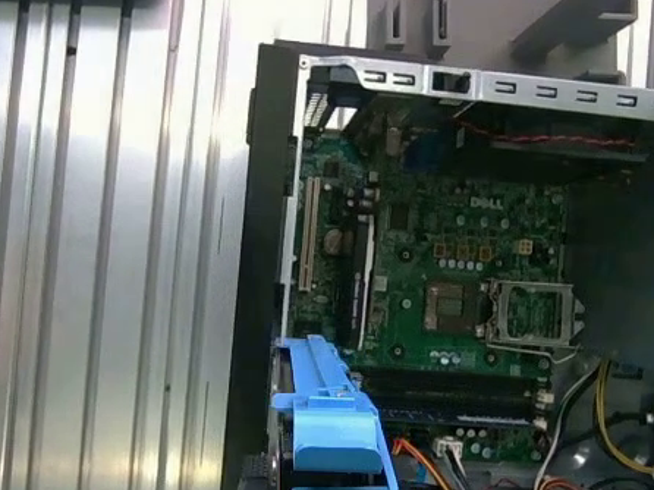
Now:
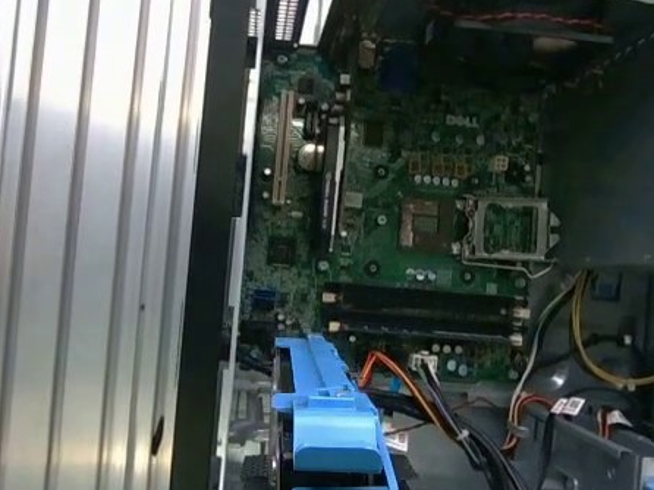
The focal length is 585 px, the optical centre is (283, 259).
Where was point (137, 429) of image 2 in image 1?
out of view
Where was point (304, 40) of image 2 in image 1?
[329, 125]
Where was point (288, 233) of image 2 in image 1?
[313, 318]
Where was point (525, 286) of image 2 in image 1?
[549, 368]
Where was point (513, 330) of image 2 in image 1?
[537, 414]
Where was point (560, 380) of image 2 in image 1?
[582, 459]
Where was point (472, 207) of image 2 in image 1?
[496, 290]
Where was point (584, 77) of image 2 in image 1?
[610, 167]
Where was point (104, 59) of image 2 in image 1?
[129, 140]
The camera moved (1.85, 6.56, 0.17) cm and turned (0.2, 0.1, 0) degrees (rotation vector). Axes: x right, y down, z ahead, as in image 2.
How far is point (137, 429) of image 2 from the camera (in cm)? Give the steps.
Match in image 1: out of view, so can't triangulate
Estimated depth: about 45.7 cm
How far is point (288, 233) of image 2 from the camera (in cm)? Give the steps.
Match in image 1: (313, 318)
Lens distortion: small
Corrected for the turn = (313, 318) rotated by (-0.2, -0.1, 0) degrees = (312, 320)
Shift in y = 320 - 233 = 87 px
Pixels from centre = 320 - 259 = 61 px
Depth = (focal length * move down - pixels from centre * move ahead) / shift = (585 * 6.56 - 61 * 0.17) / 87 = (3837.6 - 10.37) / 87 = 3827.23 / 87 = 44.0 cm
